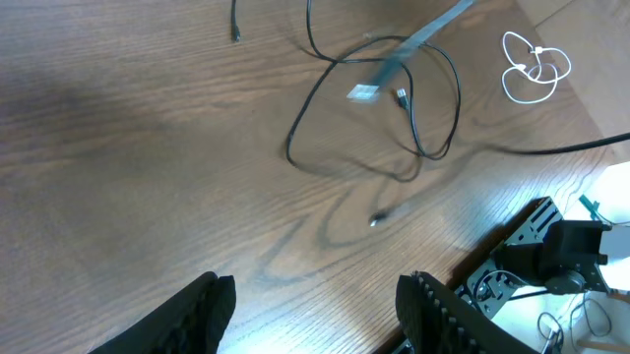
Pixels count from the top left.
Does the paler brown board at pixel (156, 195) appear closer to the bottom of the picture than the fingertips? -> No.
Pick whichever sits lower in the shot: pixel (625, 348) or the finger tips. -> Pixel (625, 348) is lower in the shot.
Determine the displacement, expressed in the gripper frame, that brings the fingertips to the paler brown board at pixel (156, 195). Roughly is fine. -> Move the gripper 0.19 m left, 0.11 m down and 0.25 m forward.
